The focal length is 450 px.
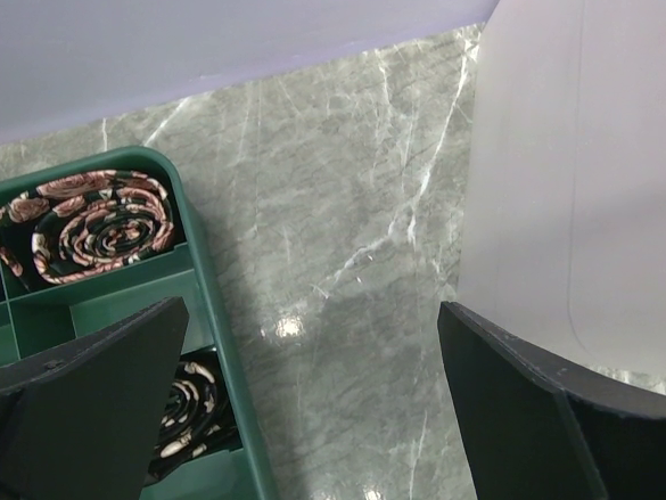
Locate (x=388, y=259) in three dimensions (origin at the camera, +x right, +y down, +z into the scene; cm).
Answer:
(4.2, 0.7, 33.8)

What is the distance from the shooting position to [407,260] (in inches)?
13.33

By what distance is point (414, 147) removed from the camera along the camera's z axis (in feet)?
1.160

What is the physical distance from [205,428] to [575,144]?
0.239m

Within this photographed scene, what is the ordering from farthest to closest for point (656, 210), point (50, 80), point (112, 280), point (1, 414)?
1. point (50, 80)
2. point (112, 280)
3. point (656, 210)
4. point (1, 414)

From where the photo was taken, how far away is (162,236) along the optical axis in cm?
26.2

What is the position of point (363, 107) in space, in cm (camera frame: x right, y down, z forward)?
(2.4, -11.4, 35.8)

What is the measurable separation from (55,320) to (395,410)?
24.5 cm

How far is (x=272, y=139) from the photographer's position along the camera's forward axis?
1.150ft

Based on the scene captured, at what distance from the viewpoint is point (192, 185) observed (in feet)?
1.124

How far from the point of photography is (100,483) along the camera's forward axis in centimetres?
9.4

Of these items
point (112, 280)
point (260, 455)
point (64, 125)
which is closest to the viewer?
point (260, 455)

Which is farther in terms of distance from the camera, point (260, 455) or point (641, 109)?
point (260, 455)

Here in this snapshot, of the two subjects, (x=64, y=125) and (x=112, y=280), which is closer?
(x=112, y=280)

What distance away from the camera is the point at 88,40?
28.4cm

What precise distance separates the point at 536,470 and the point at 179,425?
0.759 feet

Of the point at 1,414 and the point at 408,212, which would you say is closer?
the point at 1,414

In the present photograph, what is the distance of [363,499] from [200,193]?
25.4 cm

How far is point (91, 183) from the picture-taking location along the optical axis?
0.874ft

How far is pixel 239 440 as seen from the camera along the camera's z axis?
248mm

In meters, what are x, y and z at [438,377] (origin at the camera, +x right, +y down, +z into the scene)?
(0.077, 0.093, 0.325)

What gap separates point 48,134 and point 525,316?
0.364m

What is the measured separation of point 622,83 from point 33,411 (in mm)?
199
